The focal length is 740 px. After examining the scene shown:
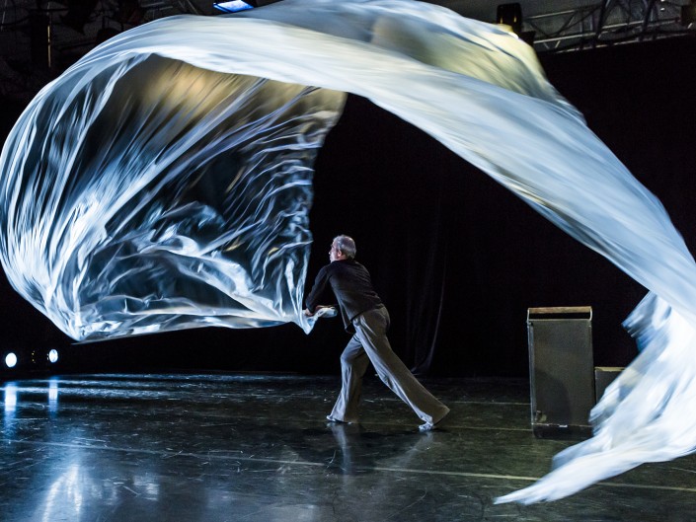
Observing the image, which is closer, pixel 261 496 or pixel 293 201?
pixel 261 496

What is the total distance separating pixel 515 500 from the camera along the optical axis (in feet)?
12.0

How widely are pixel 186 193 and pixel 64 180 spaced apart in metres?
0.91

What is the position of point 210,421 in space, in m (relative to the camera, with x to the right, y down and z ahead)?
(-1.21, 1.42, 6.54)

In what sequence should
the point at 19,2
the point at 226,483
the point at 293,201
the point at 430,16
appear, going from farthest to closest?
the point at 19,2 > the point at 293,201 > the point at 226,483 > the point at 430,16

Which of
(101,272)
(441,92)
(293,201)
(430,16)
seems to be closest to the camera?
(441,92)

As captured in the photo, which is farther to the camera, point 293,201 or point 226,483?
point 293,201

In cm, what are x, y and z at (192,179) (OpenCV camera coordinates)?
(-116, -61, 549)

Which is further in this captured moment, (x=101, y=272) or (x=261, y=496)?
(x=101, y=272)

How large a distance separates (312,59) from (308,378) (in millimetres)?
8070

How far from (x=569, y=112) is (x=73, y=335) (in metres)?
3.23

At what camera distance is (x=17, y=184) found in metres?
4.68

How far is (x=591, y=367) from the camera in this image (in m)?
6.16

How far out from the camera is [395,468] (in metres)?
4.50

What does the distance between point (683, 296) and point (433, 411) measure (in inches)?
138

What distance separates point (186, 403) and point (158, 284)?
10.5ft

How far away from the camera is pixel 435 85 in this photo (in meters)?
2.84

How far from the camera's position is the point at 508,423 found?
6281mm

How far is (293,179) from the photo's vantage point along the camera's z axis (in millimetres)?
6129

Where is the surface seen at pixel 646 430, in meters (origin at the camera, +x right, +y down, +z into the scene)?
(1.10, 0.63, 2.72)

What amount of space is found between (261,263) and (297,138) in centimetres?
121

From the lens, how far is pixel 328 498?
12.4ft

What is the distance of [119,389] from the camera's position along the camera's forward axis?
31.2 ft
